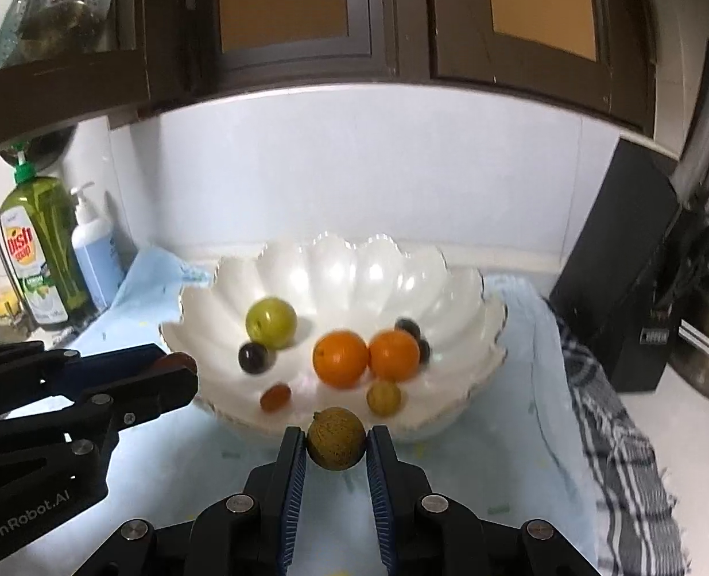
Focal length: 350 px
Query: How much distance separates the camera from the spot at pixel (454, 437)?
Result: 9.3 inches or so.
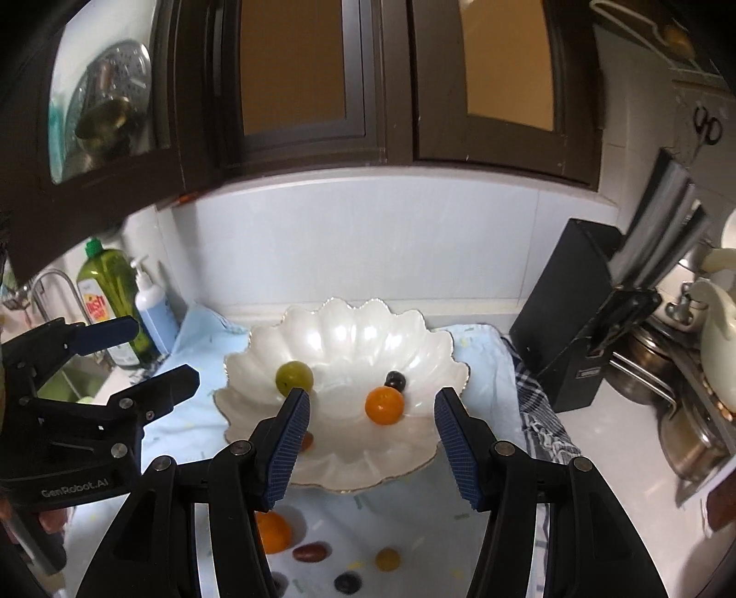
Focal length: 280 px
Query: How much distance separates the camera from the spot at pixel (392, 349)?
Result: 15.3 inches or so.
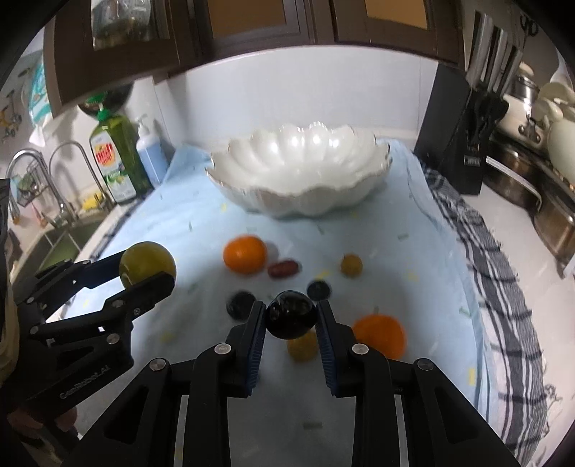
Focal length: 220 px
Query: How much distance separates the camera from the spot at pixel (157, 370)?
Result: 2.4 inches or so.
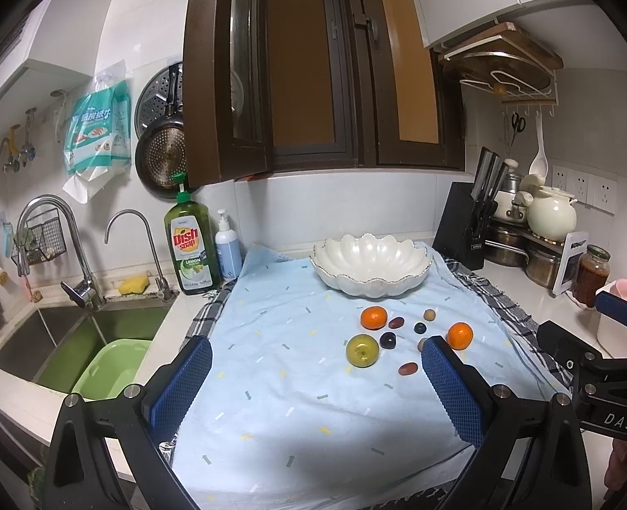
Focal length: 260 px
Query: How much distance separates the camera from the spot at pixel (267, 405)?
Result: 11.0 inches or so.
